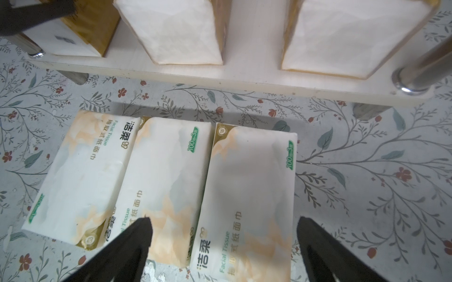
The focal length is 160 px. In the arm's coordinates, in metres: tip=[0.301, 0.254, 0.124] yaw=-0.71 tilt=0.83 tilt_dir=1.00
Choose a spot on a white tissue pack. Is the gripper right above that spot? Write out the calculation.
White tissue pack: pixel (242, 246)
Spot straight below the gripper: (233, 219)
Offset right in the image ≈ 0.008 m
Offset up in the image ≈ -0.020 m
Image right, in the arm's axes = (cos(yaw), sin(yaw)) = (cos(-0.71), sin(-0.71)) = (0.758, -0.652)
Image up, in the arm's axes = (-sin(yaw), cos(yaw)) = (0.652, 0.758)
Move = offset right × image right + offset up × image up = 0.008 × (0.758, -0.652) + (-0.020) × (0.652, 0.758) = (-0.007, -0.020) m
Target = tip + move = (0.301, 0.254) + (-0.007, -0.020) = (0.294, 0.234) m
Distance to move = √((-0.007)² + (-0.020)²) = 0.021 m
Lined up (within 0.02 m)? 0.021 ≥ 0.02, so no
